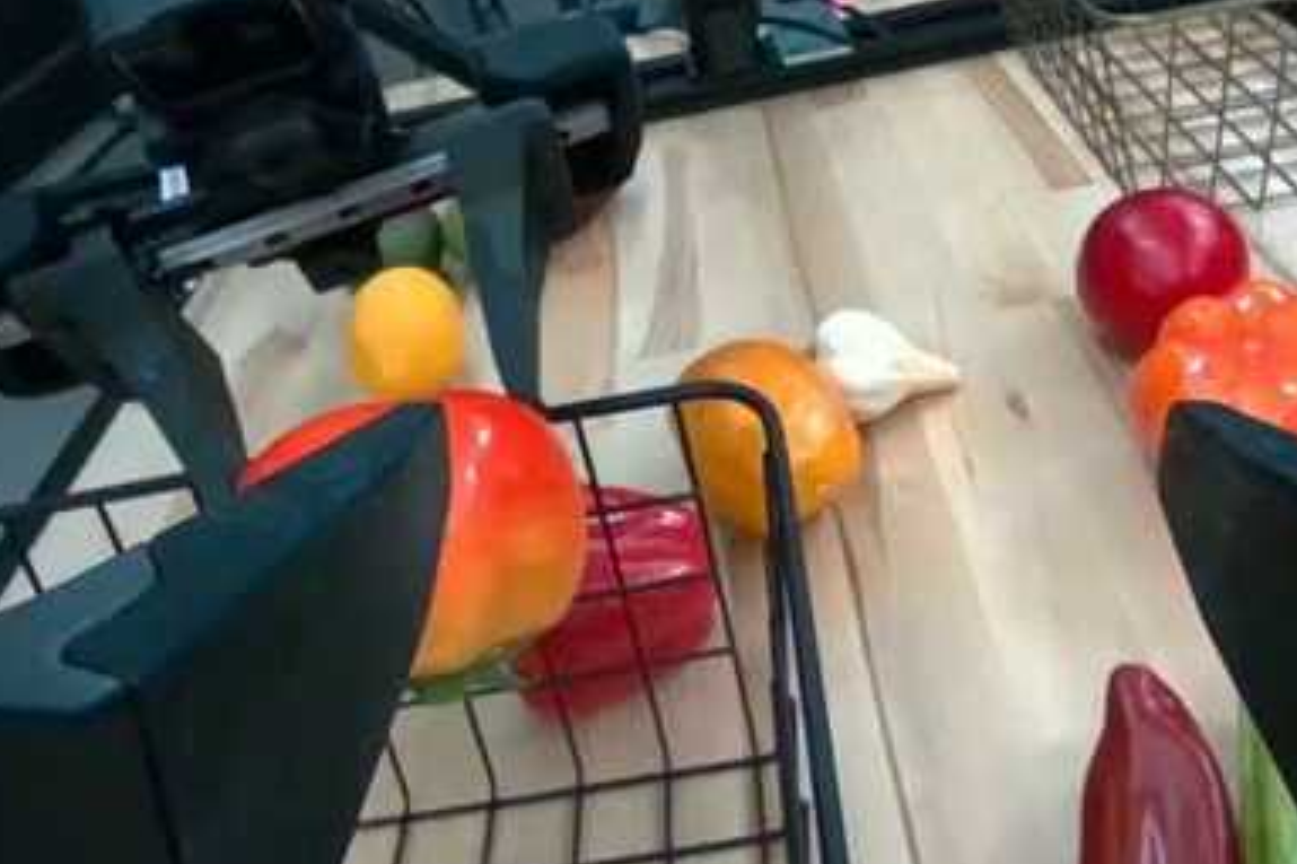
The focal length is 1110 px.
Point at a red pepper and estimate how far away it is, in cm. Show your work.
Position in the image: (1159, 838)
Edge pixels: (1088, 777), (1220, 777)
Span in the image = 1220 - 1088 = 132 px
Actual span ≈ 3.2 cm
Depth = focal length × actual span / span in the image = 1110 × 3.2 / 132 = 26.9 cm
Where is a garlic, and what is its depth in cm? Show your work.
Position in the image: (882, 371)
Edge pixels: (850, 309), (906, 394)
Span in the image = √((906 - 850)² + (394 - 309)²) = 102 px
Actual span ≈ 4.1 cm
Depth = focal length × actual span / span in the image = 1110 × 4.1 / 102 = 44.6 cm
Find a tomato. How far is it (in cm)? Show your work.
Position in the image: (1159, 245)
Edge pixels: (1084, 308), (1221, 210)
Span in the image = √((1221 - 1084)² + (308 - 210)²) = 168 px
Actual span ≈ 6.7 cm
Depth = focal length × actual span / span in the image = 1110 × 6.7 / 168 = 44.3 cm
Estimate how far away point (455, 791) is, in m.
0.349
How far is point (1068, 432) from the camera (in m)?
0.434
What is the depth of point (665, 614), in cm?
34.9
